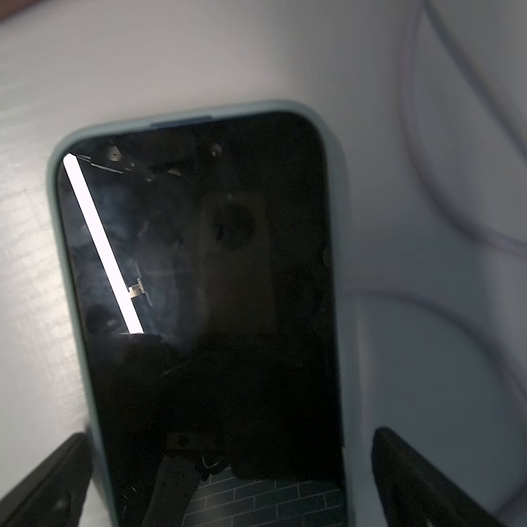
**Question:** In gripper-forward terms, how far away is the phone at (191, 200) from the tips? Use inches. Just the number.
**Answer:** 0.7

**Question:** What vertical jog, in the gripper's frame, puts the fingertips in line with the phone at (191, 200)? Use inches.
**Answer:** up: 2.7

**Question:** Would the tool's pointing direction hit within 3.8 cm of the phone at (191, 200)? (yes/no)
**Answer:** No.

